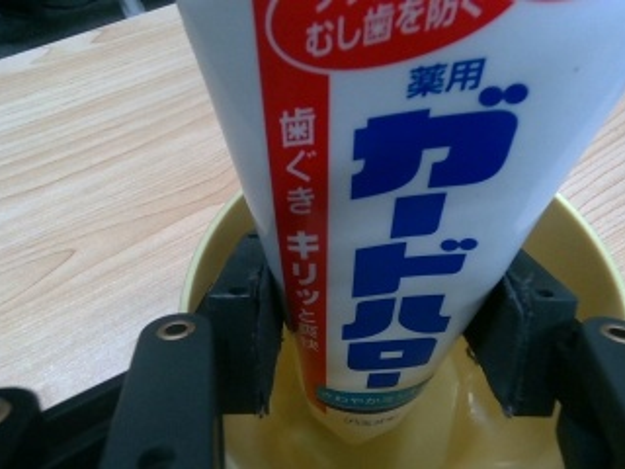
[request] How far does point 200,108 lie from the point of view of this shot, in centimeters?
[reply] About 25.4 centimeters.
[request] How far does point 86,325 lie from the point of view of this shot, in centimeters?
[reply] About 18.7 centimeters.
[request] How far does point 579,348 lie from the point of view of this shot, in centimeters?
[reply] About 6.4 centimeters.
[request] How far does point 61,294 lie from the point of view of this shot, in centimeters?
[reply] About 19.5 centimeters.
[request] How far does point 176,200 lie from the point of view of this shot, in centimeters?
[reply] About 22.0 centimeters.
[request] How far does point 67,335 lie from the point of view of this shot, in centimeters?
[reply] About 18.5 centimeters.
